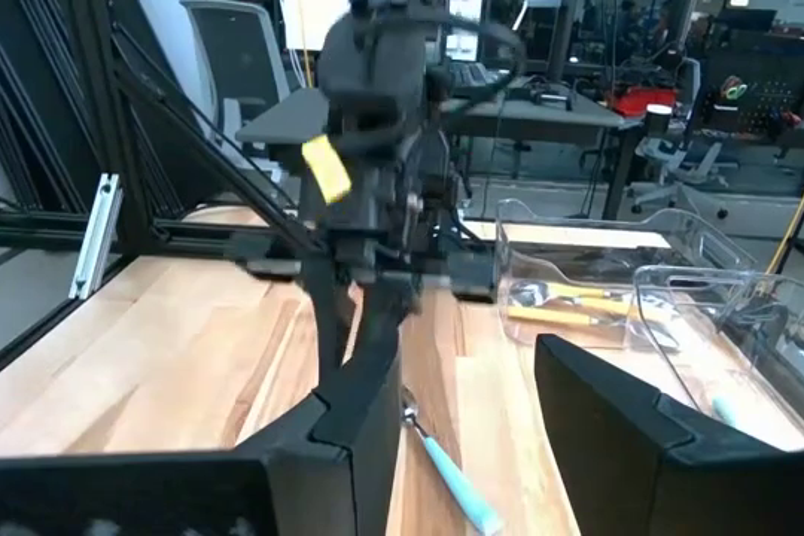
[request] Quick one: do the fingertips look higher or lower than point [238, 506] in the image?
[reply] In the image, the fingertips appear higher than point [238, 506].
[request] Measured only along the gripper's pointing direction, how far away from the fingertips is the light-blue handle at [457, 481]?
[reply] Roughly 176 mm ahead of the tips.
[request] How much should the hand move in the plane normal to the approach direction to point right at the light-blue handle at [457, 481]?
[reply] You'd move 5 mm right and 214 mm down.
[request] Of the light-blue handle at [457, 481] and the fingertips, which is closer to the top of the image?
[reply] The fingertips are nearer the top of the image than the light-blue handle at [457, 481].
